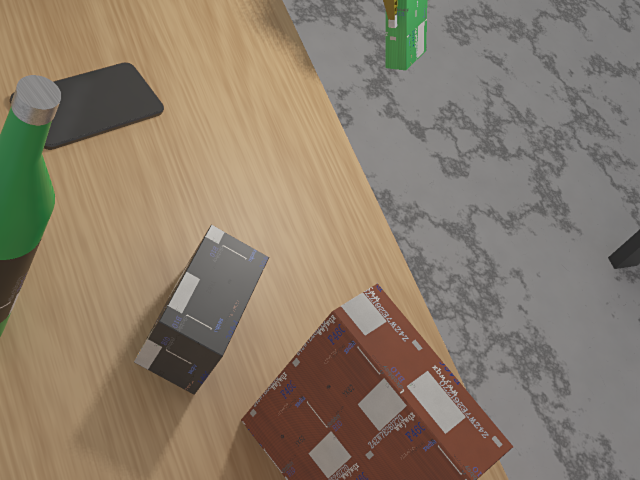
hey which is further back, the phone seen at 100,104 or the box seen at 202,311 Answer: phone
hey which is further back, the surface at 411,304 or the surface at 623,167 Answer: surface at 623,167
hey which is further back, the surface at 295,428 or the surface at 376,238 Answer: surface at 376,238
hey which is further back, the surface at 439,370 or the surface at 371,232 Answer: surface at 371,232
Distance of the surface at 318,355 from the lens in centimetres? Leave out the unit. Answer: 88.5
Estimate the distance that separates the box seen at 202,311 and the surface at 439,370. Report lengths in centimetres. Leave out the unit. Answer: 22.5
I'd like to know the distance between the phone seen at 100,104 and the surface at 318,355. Report lengths in centimetres. Leave out the unit. Answer: 41.6
need distance the surface at 376,238 to the surface at 295,428
Report lengths in centimetres. Leave out the unit. Answer: 32.4
